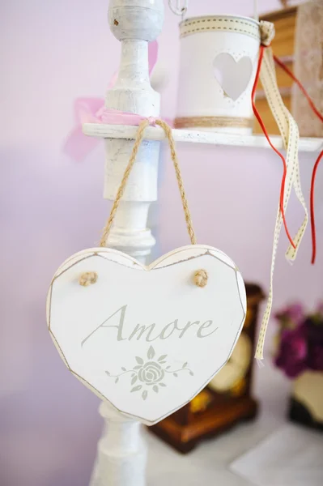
Compute the depth of the pink ribbon at (101, 116) in camera coordinates. Measure in centimetres. It's about 53.6 centimeters away.
How distant is the twine hanging cord at (106, 230) from the red ribbon at (270, 143)? Measure in centimetres. I'd say 14.8 centimeters.
